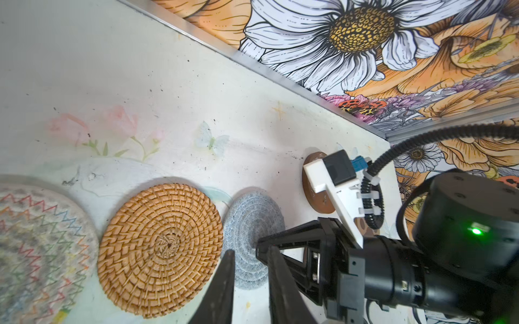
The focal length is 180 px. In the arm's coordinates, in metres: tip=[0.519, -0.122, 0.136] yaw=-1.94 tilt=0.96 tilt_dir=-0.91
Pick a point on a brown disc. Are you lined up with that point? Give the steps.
Brown disc: at (319, 201)
Spot straight below the gripper: (183, 242)
Offset right in the image ≈ 0.232 m
Offset up in the image ≈ 0.046 m
Image right, in the arm's axes = (cos(yaw), sin(yaw)) = (cos(-1.94), sin(-1.94)) = (-0.361, -0.933)
Image up, in the arm's axes = (-sin(yaw), cos(yaw)) = (0.933, -0.361)
Move = offset right * image right + offset up * image up = 0.232 * (-0.361, -0.933) + 0.046 * (0.933, -0.361) = (-0.041, -0.233) m
New position = tip + move = (0.519, -0.122) + (-0.041, -0.233) = (0.478, -0.355) m
Length of the move = sqrt((-0.041)^2 + (-0.233)^2) = 0.237 m
Lined up (within 0.02 m)? 0.237 >= 0.02, so no
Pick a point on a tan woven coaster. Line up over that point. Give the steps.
Tan woven coaster: at (161, 243)
Spot straight below the gripper: (183, 242)
Offset right in the image ≈ -0.019 m
Offset up in the image ≈ 0.000 m
Image right, in the arm's axes = (cos(yaw), sin(yaw)) = (cos(-1.94), sin(-1.94)) = (-0.361, -0.933)
Image up, in the arm's axes = (-sin(yaw), cos(yaw)) = (0.933, -0.361)
Move = offset right * image right + offset up * image up = -0.019 * (-0.361, -0.933) + 0.000 * (0.933, -0.361) = (0.007, 0.018) m
New position = tip + move = (0.519, -0.122) + (0.007, 0.018) = (0.526, -0.104) m
Length of the move = sqrt(0.007^2 + 0.018^2) = 0.019 m
Lined up already (within 0.02 m)? 0.019 < 0.02, so yes
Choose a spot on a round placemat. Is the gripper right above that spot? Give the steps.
Round placemat: at (255, 219)
Spot straight below the gripper: (183, 242)
Offset right in the image ≈ 0.089 m
Offset up in the image ≈ 0.018 m
Image right, in the arm's axes = (cos(yaw), sin(yaw)) = (cos(-1.94), sin(-1.94)) = (-0.361, -0.933)
Image up, in the arm's axes = (-sin(yaw), cos(yaw)) = (0.933, -0.361)
Move = offset right * image right + offset up * image up = 0.089 * (-0.361, -0.933) + 0.018 * (0.933, -0.361) = (-0.015, -0.090) m
New position = tip + move = (0.519, -0.122) + (-0.015, -0.090) = (0.504, -0.212) m
Length of the move = sqrt((-0.015)^2 + (-0.090)^2) = 0.091 m
Lined up (within 0.02 m)? 0.091 >= 0.02, so no
